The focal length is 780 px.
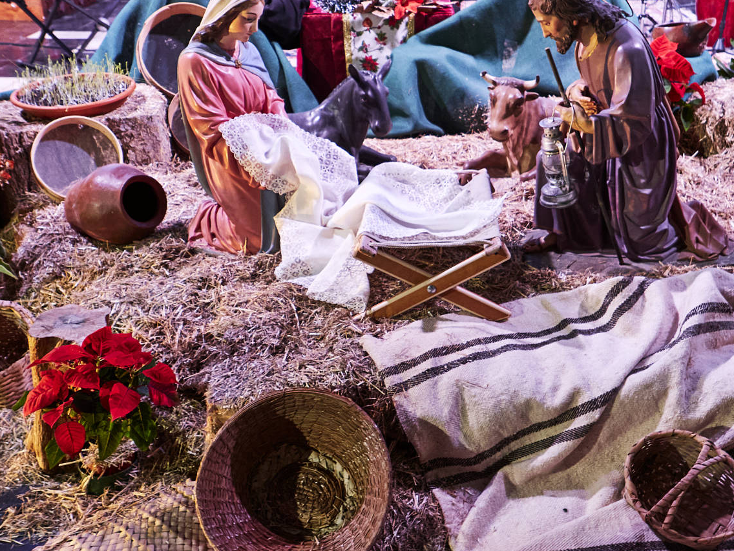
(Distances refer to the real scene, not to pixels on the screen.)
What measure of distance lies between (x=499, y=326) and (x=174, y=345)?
139 centimetres

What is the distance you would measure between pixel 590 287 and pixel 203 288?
1799mm

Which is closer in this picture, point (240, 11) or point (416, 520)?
point (416, 520)

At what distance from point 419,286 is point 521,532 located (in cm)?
110

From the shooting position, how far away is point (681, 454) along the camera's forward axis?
9.15 ft

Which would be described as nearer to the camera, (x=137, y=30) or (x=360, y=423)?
(x=360, y=423)

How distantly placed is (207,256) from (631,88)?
2158mm

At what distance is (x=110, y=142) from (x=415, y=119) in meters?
2.15

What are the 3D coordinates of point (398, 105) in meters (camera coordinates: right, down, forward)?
(0.24, -1.25, 5.82)

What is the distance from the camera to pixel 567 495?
2873mm

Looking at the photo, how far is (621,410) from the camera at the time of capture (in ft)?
9.60

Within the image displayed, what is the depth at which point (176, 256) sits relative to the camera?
405 cm

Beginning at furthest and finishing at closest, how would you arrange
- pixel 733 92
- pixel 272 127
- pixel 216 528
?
pixel 733 92, pixel 272 127, pixel 216 528

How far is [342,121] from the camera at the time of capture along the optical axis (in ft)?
12.7

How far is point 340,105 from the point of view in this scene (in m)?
3.85

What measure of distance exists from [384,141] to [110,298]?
8.62 feet

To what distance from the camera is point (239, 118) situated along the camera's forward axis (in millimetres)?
3635

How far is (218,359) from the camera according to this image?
331 centimetres

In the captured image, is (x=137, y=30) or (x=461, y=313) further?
(x=137, y=30)

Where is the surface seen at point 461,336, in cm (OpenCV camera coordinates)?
(39, 25, 318)

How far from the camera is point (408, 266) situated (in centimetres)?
327

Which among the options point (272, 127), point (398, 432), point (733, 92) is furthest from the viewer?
point (733, 92)

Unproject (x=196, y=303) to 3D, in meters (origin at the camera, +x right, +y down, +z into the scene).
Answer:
(-0.77, 0.13, 3.56)
